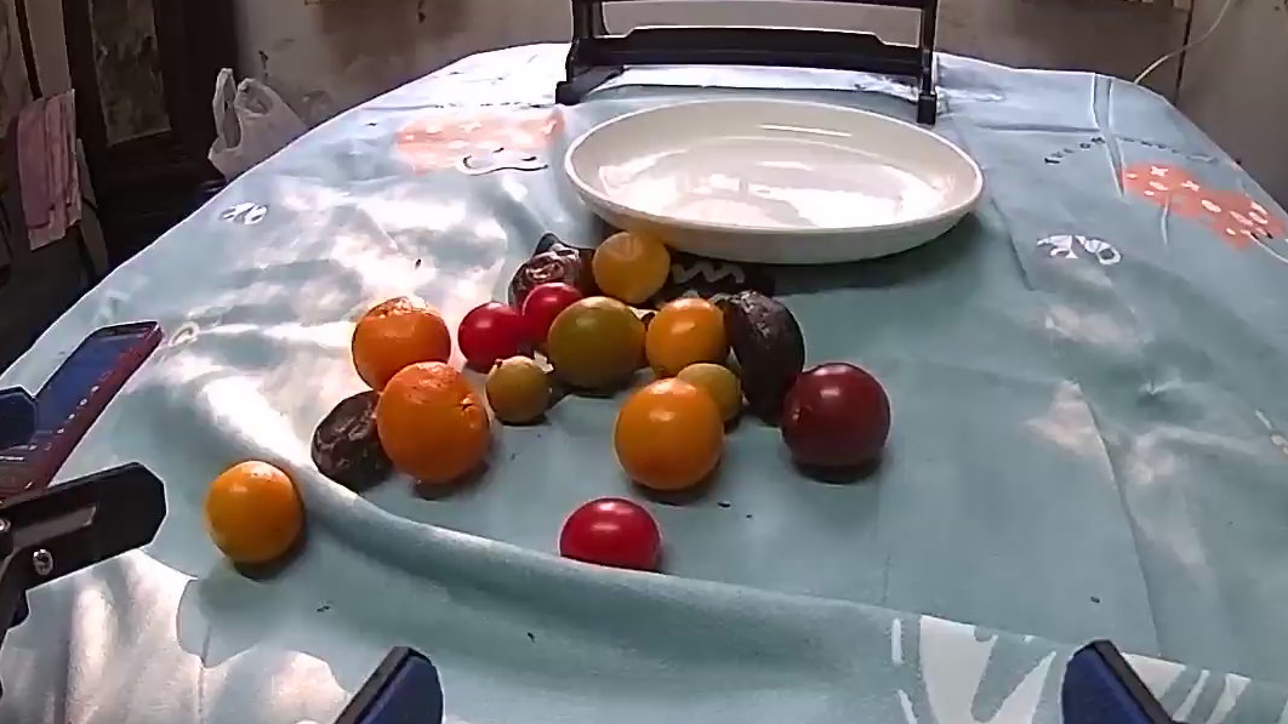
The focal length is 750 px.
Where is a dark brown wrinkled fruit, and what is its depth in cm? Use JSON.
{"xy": [768, 345], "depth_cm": 27.8}
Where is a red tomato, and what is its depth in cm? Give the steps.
Pixel: (607, 530)
Edges: (563, 525), (659, 538)
Span in pixels = √((659 − 563)² + (538 − 525)²) = 97 px
Real span ≈ 3.1 cm
Depth = focal length × real span ÷ span in pixels = 750 × 3.1 ÷ 97 = 24.0 cm
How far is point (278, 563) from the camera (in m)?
0.232
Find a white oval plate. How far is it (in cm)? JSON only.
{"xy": [762, 181], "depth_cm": 47.5}
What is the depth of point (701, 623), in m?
0.202
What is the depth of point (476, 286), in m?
0.385
